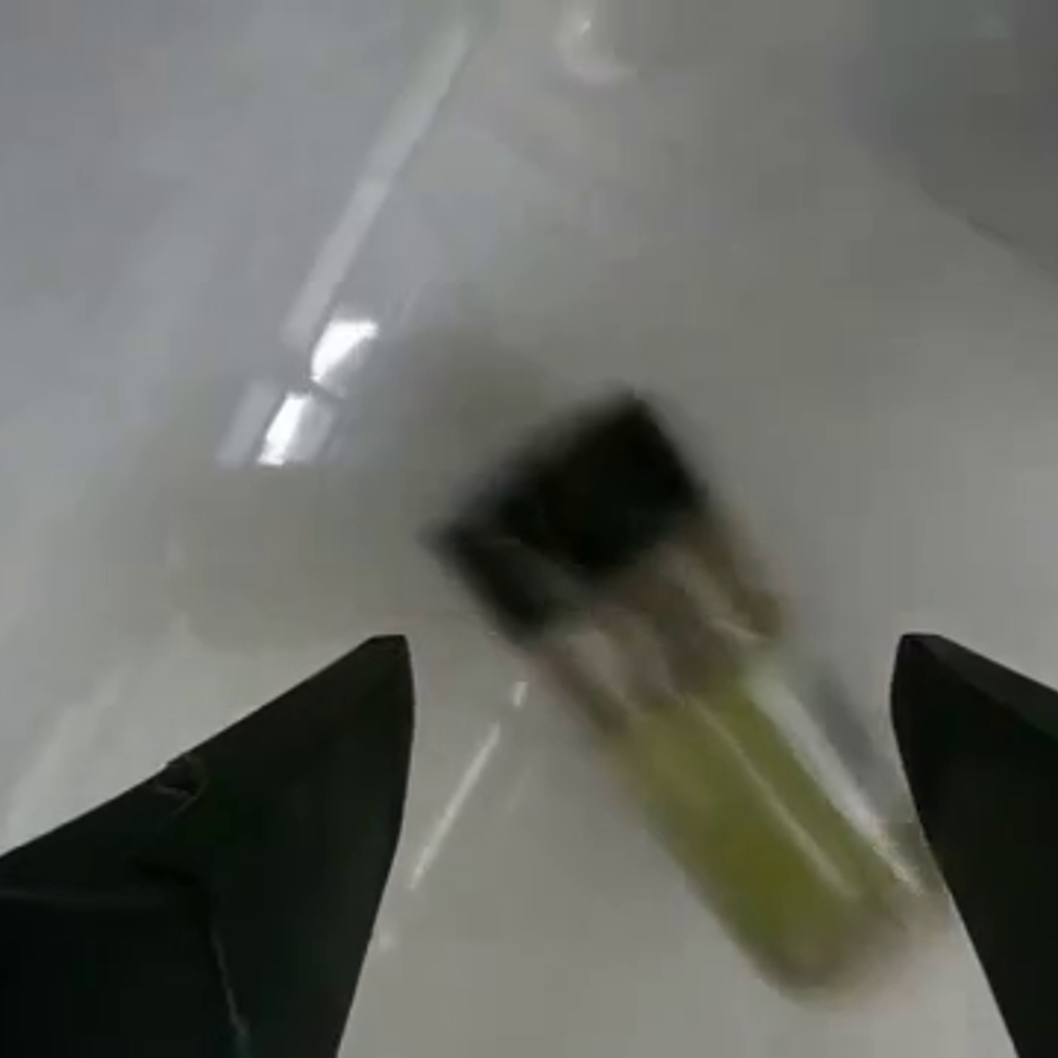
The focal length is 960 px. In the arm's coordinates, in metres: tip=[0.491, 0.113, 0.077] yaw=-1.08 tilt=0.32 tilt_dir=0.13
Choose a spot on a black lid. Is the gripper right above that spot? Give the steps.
Black lid: pixel (527, 524)
Going straight down, the gripper lands at: (620, 629)
Offset right in the image: about -0.015 m
Offset up in the image: about 0.017 m
Image right, in the arm's axes = (cos(yaw), sin(yaw)) = (cos(-1.08), sin(-1.08)) = (0.471, -0.882)
Image up, in the arm's axes = (-sin(yaw), cos(yaw)) = (0.882, 0.471)
Move = offset right * image right + offset up * image up = -0.015 * (0.471, -0.882) + 0.017 * (0.882, 0.471) = (0.008, 0.021) m
New position = tip + move = (0.491, 0.113) + (0.008, 0.021) = (0.499, 0.134) m
Length of the move = sqrt(0.008^2 + 0.021^2) = 0.022 m
Lined up (within 0.02 m)? 0.022 >= 0.02, so no
